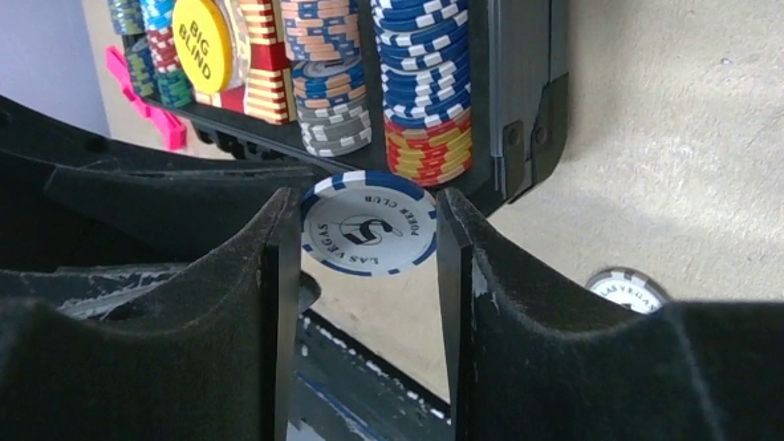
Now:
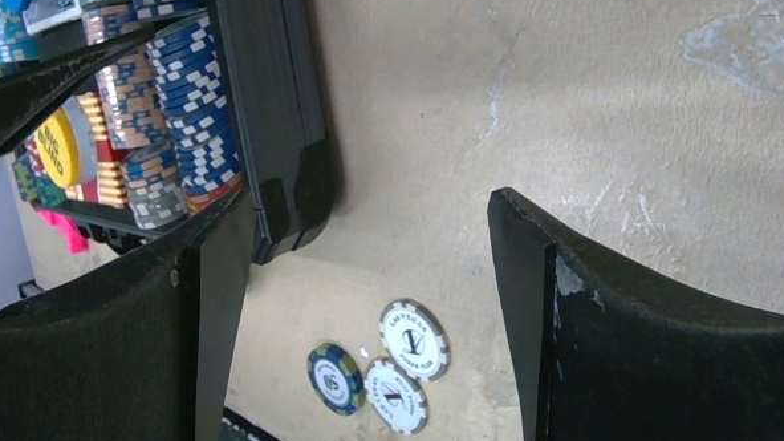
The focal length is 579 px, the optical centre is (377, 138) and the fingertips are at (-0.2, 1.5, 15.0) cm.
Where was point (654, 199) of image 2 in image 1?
out of view
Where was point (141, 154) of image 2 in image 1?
[318, 67]
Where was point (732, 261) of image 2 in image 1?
out of view
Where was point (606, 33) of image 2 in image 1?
out of view
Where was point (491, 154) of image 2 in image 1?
out of view
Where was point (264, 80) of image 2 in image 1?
out of view
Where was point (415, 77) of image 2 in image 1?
[726, 10]
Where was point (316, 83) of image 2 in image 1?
[566, 3]
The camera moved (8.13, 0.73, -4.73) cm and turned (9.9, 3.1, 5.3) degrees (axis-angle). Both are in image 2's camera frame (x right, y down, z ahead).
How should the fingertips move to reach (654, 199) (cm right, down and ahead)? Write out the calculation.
Same point in image 1: out of view, so can't triangulate
Estimated depth ≈ 18.4 cm
Right of the camera = (x - centre x) × depth / focal length = (654 - 377) × 18.4 / 579 = 8.8 cm
Down from the camera = (y - centre y) × depth / focal length = (199 - 138) × 18.4 / 579 = 1.9 cm
From the fingertips = (right, down, depth) - fingertips = (8.8, 1.9, 18.4) - (-0.2, 1.5, 15.0) = (9.0, 0.4, 3.4) cm
Between the fingers? no
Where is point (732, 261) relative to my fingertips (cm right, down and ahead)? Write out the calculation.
Same point in image 1: out of view, so can't triangulate
Estimated depth ≈ 17.2 cm
Right of the camera ≈ 10.7 cm
Down from the camera ≈ 3.7 cm
From the fingertips = (right, down, depth) - fingertips = (10.7, 3.7, 17.2) - (-0.2, 1.5, 15.0) = (10.9, 2.2, 2.2) cm
Between the fingers? no
